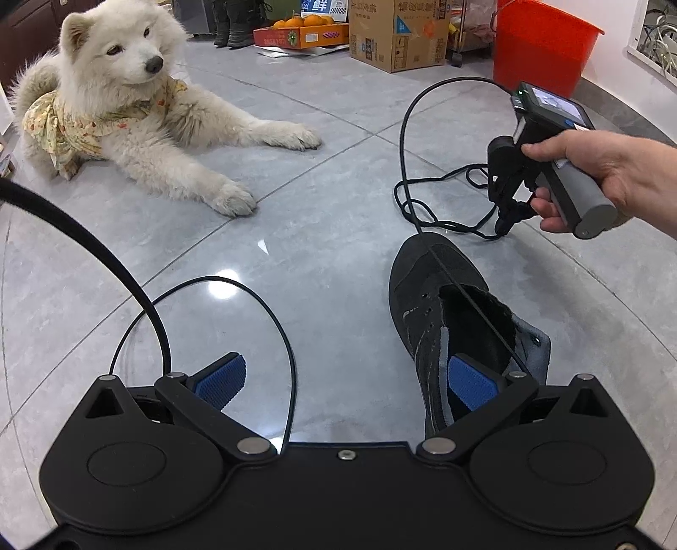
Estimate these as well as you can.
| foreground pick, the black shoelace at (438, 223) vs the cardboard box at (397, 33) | the black shoelace |
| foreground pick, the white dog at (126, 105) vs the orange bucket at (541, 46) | the white dog |
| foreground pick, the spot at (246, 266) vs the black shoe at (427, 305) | the black shoe at (427, 305) |
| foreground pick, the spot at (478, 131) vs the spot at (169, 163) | the spot at (169, 163) |
